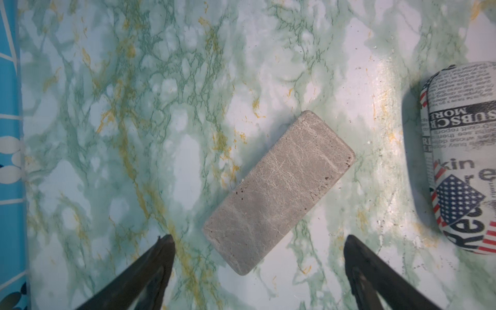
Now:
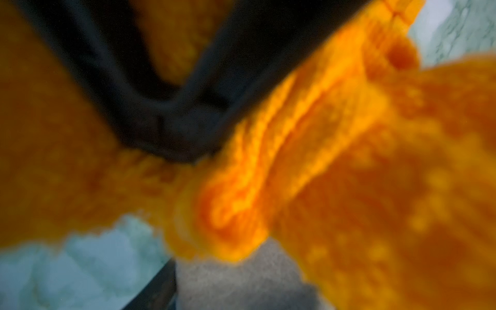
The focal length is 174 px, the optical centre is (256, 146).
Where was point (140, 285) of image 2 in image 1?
moved
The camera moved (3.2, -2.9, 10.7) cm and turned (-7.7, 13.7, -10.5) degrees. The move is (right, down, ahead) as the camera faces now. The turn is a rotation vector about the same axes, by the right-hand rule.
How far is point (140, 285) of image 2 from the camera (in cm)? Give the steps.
Same point in image 1: it moved, so can't triangulate
Depth ≈ 7.1 cm
